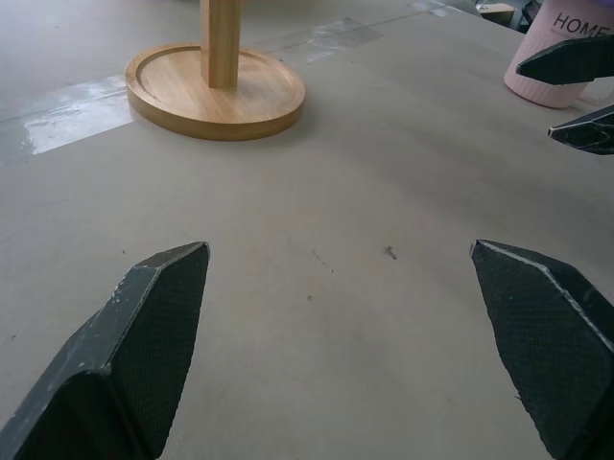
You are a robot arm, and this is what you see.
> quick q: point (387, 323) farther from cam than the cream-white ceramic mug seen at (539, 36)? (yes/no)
No
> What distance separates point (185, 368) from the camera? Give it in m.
0.083
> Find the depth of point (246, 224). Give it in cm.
18.4
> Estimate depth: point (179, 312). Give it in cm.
8.0
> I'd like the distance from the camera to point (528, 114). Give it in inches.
13.4
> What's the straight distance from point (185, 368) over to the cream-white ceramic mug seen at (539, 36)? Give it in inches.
15.9
